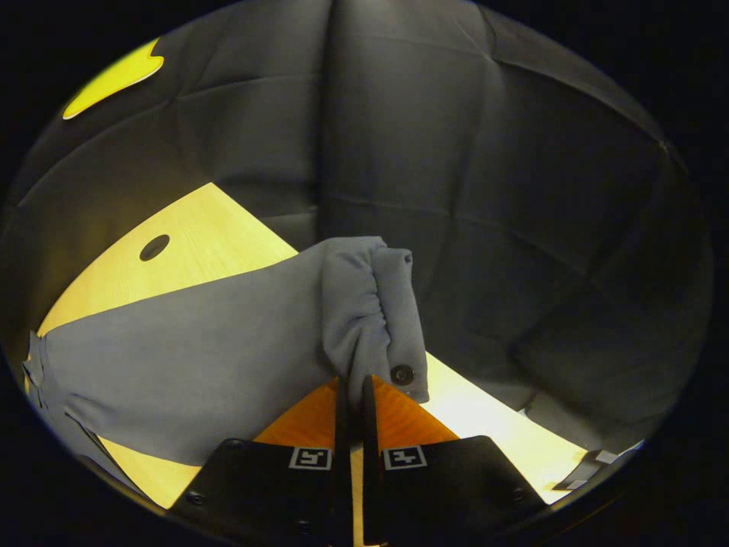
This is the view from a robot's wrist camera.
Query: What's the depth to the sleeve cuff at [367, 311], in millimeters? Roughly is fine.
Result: 153 millimetres
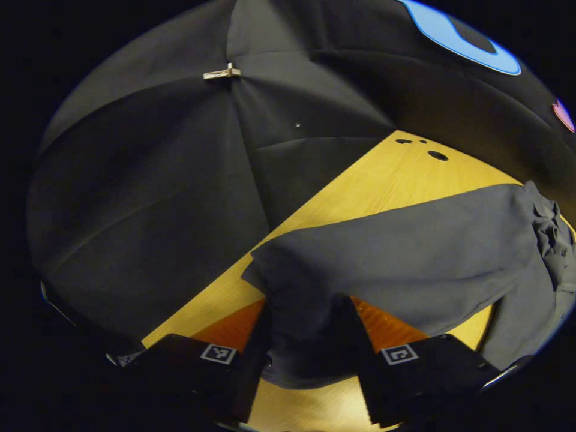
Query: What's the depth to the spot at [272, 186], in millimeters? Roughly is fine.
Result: 573 millimetres
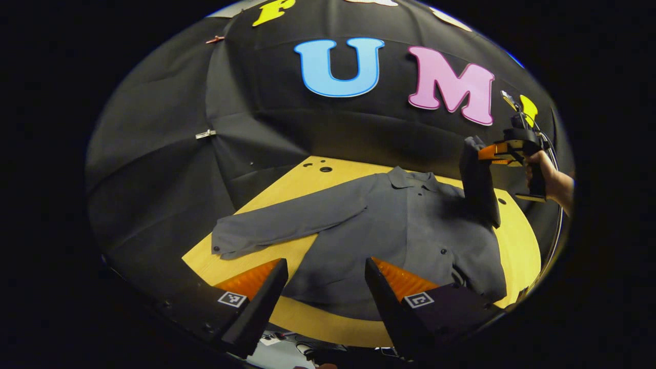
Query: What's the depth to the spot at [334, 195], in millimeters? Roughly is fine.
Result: 503 millimetres
